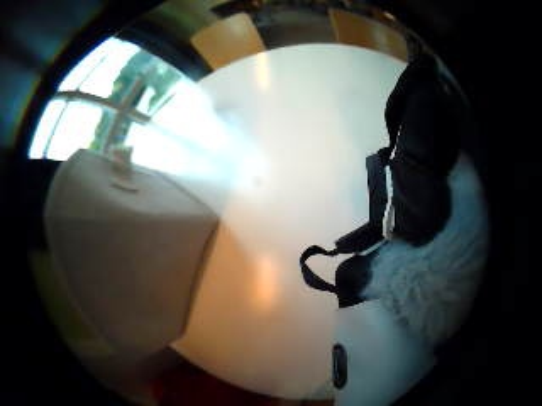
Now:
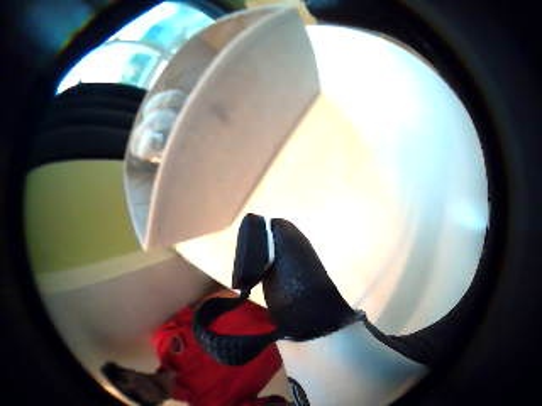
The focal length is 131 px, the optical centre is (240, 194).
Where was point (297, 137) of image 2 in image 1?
[212, 242]
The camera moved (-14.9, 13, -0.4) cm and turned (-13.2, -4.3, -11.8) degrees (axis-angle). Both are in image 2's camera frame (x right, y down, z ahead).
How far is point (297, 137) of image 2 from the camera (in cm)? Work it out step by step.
Match in image 1: (212, 242)
Lens distortion: too large to triangulate
Depth ≈ 22.8 cm
